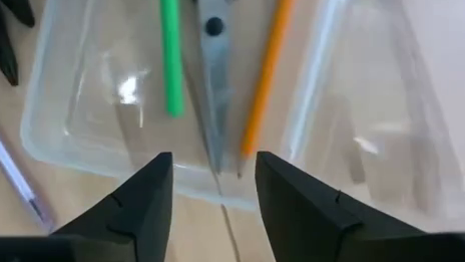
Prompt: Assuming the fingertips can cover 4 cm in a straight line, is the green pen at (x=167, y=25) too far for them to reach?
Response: Yep

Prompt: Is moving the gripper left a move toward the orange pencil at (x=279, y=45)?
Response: Nope

